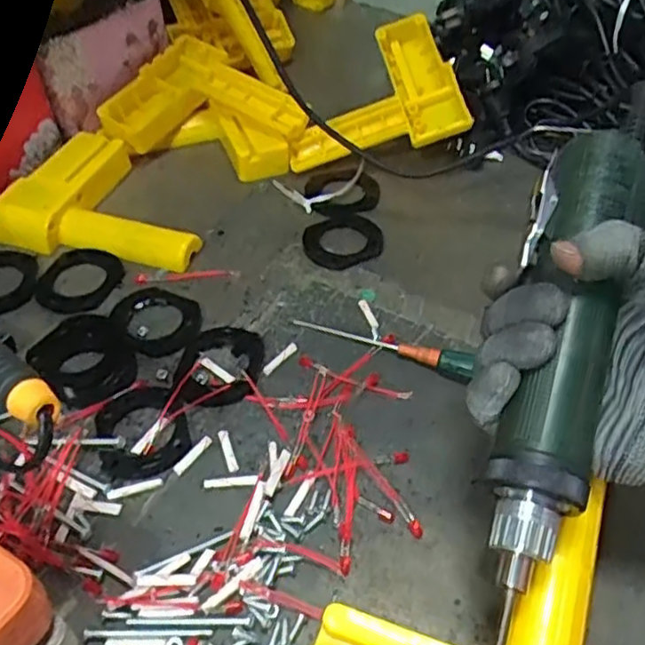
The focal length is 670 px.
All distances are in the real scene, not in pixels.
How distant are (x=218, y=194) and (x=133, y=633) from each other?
336 mm

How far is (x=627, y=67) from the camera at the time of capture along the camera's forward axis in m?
0.55

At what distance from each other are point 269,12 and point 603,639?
2.019 ft

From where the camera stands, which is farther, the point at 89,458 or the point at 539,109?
the point at 539,109

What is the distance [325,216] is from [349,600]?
0.29 metres

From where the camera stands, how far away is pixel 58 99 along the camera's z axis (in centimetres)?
55.1

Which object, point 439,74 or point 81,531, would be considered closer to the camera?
point 81,531

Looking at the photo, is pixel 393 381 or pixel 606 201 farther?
pixel 393 381

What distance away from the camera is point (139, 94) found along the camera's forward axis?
0.57 m

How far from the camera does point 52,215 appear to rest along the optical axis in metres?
0.49

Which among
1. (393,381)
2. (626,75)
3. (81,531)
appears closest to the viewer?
(81,531)

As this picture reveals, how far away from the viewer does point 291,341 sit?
0.43m

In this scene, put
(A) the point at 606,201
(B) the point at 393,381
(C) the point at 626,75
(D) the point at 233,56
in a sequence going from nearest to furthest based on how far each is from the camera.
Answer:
(A) the point at 606,201
(B) the point at 393,381
(C) the point at 626,75
(D) the point at 233,56

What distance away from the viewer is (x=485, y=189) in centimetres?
53.8

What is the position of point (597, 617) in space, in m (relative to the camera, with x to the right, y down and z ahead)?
(0.129, 0.138, 0.304)

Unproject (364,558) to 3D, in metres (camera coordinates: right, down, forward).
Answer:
(0.021, 0.118, 0.330)

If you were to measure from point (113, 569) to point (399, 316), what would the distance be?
0.742 ft

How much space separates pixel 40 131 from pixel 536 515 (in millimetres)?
472

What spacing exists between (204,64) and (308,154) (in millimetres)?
131

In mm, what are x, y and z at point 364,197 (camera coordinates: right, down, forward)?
(34, -98, 531)

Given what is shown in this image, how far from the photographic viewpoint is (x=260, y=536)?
13.18 inches

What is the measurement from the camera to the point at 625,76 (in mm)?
545

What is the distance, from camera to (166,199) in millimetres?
538
